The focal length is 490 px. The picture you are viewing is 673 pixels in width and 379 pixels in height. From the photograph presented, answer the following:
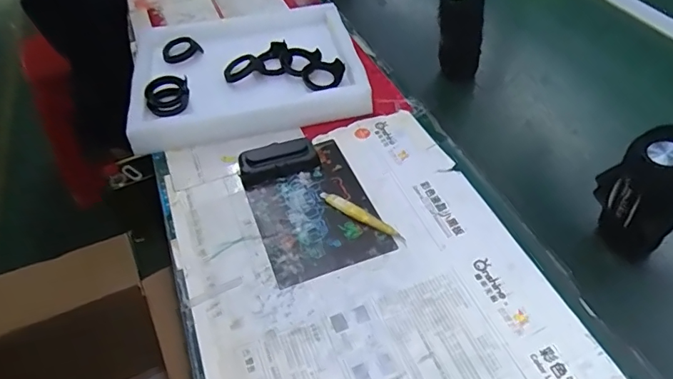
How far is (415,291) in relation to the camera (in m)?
0.539

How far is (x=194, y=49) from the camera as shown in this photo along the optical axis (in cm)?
85.2

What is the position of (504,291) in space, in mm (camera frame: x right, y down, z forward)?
(180, 110, 531)

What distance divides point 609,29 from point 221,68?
31.11 inches

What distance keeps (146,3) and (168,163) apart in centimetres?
55.3

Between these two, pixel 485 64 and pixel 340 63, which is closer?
pixel 340 63

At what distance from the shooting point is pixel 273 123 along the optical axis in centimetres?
72.4

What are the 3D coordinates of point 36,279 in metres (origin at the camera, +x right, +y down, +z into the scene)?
(-0.678, 0.203, 1.112)

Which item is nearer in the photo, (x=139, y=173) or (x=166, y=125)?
(x=166, y=125)

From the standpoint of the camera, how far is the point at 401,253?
57.5cm

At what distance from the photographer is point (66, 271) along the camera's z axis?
1.104 m

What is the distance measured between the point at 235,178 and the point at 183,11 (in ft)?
1.849

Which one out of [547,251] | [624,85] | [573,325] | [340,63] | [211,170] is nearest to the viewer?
[573,325]

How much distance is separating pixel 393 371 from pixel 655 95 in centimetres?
82.3

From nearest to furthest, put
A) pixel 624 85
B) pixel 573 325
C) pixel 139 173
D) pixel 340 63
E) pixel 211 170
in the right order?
pixel 573 325, pixel 211 170, pixel 340 63, pixel 624 85, pixel 139 173

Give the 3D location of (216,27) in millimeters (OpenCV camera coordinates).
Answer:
(-223, -301, 916)

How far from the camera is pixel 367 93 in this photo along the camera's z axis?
72.5cm

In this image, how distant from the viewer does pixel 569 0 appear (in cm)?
109.8

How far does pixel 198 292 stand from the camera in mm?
560

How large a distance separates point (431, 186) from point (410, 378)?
25.7 centimetres

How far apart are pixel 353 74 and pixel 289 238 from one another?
0.292 m

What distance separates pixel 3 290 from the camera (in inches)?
43.15

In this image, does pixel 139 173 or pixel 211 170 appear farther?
pixel 139 173
